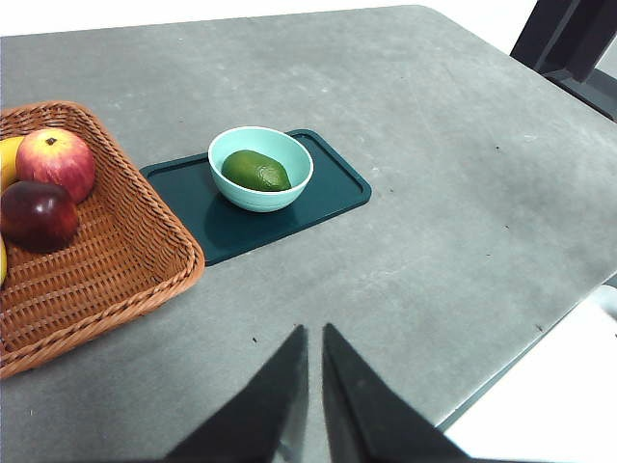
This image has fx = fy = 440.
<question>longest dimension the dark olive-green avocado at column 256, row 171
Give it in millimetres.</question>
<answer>80 mm.</answer>
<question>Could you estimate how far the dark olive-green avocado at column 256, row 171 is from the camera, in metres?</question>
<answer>0.503 m.</answer>
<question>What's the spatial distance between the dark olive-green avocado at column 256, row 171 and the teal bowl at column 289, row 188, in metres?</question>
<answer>0.045 m.</answer>
